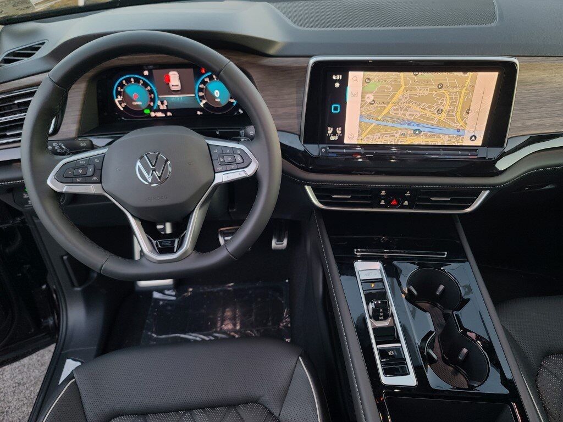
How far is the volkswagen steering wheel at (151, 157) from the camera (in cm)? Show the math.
Opposite edges: (21, 155), (280, 155)
Actual size ~ 39.1 cm
Size in the image = 280 - 21 = 259 px
Focal length ~ 410 px
Distance from the camera = focal length * actual size / size in the image = 410 * 39.1 / 259 = 61.9 cm
